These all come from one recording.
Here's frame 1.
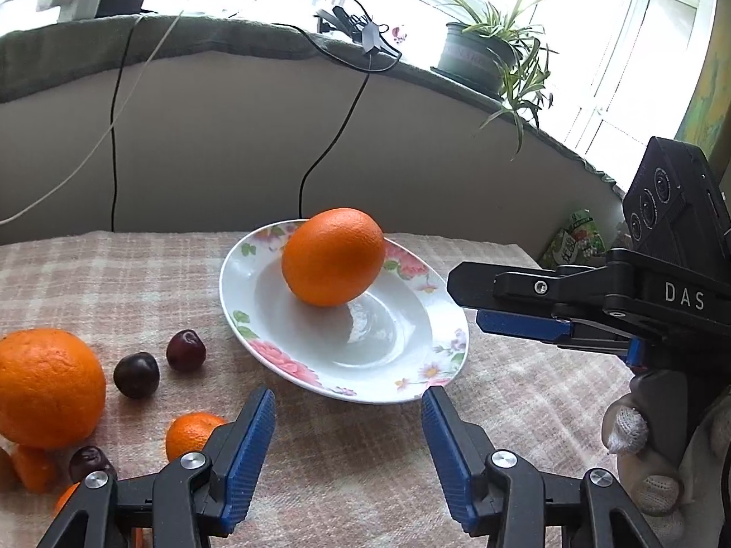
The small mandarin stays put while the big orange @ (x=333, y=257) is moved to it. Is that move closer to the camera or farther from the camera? Closer.
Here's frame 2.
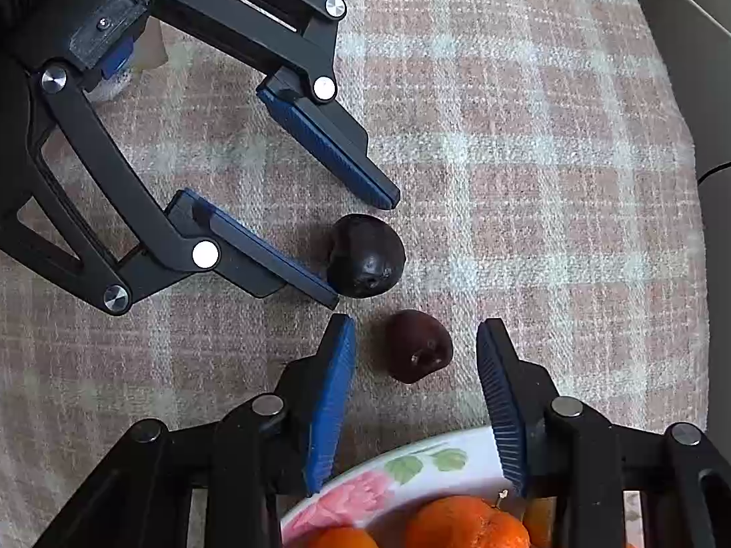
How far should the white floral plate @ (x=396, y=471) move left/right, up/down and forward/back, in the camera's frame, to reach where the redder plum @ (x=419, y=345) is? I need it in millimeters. 7 mm to the right, 34 mm up, 20 mm forward.
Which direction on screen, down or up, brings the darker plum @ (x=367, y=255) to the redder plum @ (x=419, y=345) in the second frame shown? Down.
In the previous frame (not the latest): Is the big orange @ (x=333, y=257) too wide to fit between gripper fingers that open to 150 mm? No.
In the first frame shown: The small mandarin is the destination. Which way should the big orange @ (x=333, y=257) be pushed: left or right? Left.
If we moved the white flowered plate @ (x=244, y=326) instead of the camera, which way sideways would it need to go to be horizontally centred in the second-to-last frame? Right.
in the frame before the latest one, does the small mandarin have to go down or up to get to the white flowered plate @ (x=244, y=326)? Up.
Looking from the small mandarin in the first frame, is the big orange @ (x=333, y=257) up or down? Up.
